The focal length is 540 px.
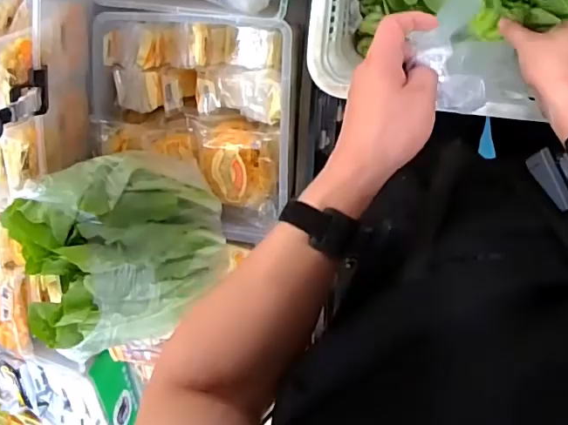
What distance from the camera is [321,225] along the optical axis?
43.1 centimetres

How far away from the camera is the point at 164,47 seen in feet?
2.434

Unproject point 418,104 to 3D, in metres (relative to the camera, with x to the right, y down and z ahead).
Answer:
(0.107, -0.087, 0.416)

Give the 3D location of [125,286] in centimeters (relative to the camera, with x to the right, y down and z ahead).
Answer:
(-19.7, 9.2, 63.3)

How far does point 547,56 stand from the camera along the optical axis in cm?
47.8

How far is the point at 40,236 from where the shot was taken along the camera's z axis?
0.572m

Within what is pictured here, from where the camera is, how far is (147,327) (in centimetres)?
69.8

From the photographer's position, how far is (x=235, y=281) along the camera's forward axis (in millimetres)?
435

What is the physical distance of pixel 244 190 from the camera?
2.441ft

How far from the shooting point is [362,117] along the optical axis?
1.423 feet

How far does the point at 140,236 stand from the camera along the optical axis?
24.90 inches

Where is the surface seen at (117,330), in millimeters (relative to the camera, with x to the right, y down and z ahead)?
(-226, 155, 673)
